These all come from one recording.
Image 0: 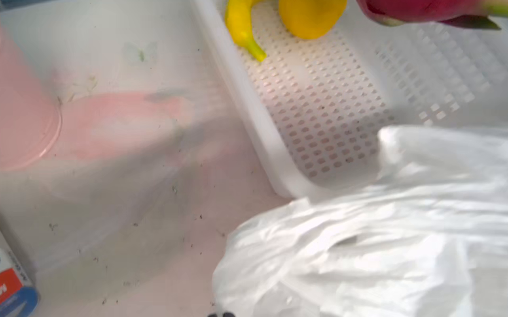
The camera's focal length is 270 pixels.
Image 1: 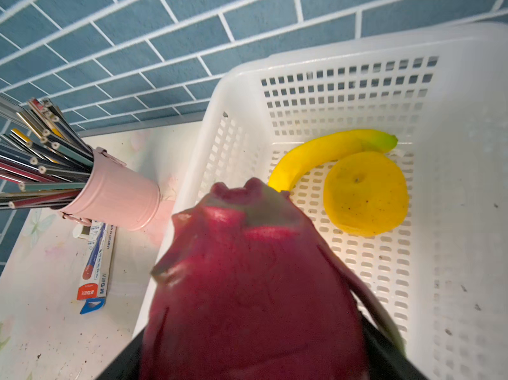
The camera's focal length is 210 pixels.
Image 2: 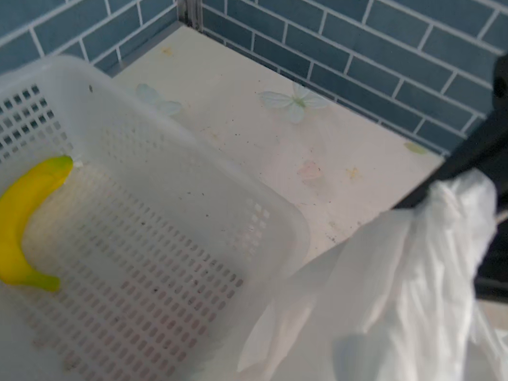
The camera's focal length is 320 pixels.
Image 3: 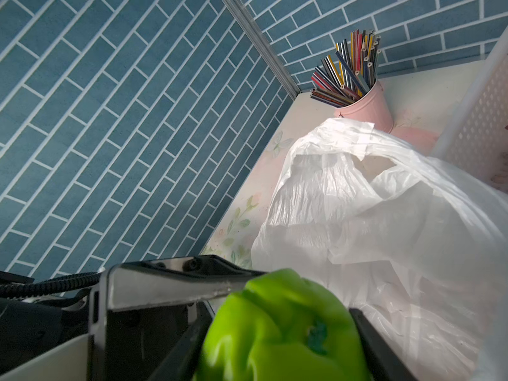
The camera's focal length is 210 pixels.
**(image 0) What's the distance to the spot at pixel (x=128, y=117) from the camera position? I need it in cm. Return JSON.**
{"result_cm": 27.5}

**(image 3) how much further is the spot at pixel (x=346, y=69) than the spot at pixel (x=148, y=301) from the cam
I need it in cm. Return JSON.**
{"result_cm": 27.8}

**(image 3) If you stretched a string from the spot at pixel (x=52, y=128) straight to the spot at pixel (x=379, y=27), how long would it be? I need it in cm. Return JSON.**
{"result_cm": 78.4}

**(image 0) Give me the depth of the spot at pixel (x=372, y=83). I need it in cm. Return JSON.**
{"result_cm": 36.4}

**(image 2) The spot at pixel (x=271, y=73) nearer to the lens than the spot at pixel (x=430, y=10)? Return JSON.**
{"result": false}

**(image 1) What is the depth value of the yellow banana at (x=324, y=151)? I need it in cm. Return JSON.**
{"result_cm": 25.2}

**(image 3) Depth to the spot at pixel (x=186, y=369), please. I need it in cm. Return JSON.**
{"result_cm": 6.1}

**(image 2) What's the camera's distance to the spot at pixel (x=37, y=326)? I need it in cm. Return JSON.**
{"result_cm": 30.9}

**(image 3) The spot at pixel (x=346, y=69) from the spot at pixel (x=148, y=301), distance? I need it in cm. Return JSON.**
{"result_cm": 43.4}

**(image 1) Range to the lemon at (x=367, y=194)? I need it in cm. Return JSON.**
{"result_cm": 18.4}

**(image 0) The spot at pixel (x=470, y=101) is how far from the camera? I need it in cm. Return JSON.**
{"result_cm": 29.3}

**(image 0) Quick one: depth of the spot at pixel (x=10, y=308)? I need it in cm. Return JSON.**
{"result_cm": 17.6}

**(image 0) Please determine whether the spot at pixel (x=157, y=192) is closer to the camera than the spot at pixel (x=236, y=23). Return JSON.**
{"result": true}

